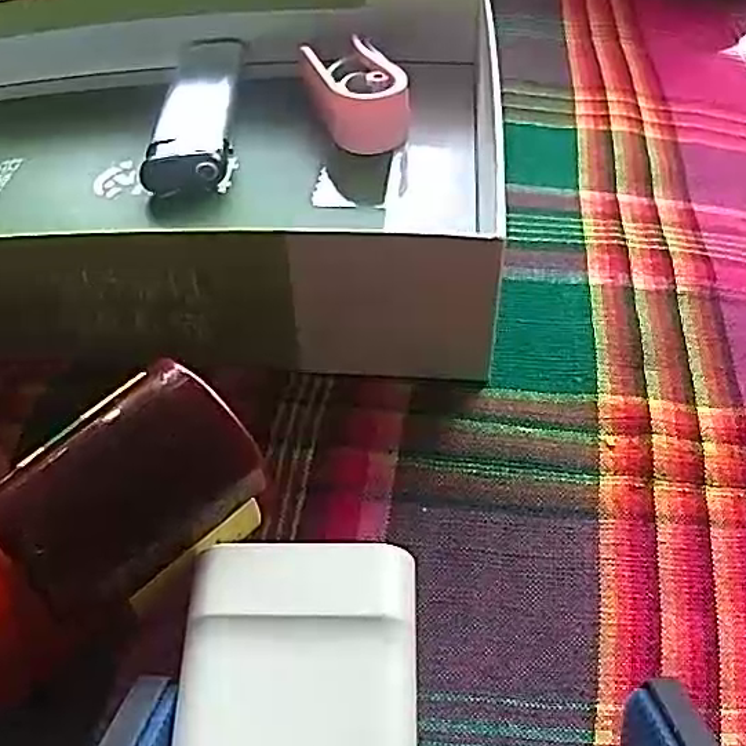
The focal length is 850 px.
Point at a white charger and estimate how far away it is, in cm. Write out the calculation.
Pixel: (302, 684)
Edges: (175, 736), (417, 739)
Apparent size = √((417 − 175)² + (739 − 736)²) = 242 px
Physical size ≈ 3.1 cm
Distance from the camera = focal length × physical size ÷ apparent size = 850 × 3.1 ÷ 242 = 10.9 cm
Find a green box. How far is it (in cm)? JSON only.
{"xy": [18, 236], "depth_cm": 14.3}
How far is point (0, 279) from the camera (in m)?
0.151
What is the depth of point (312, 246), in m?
0.143
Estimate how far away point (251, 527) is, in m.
0.135
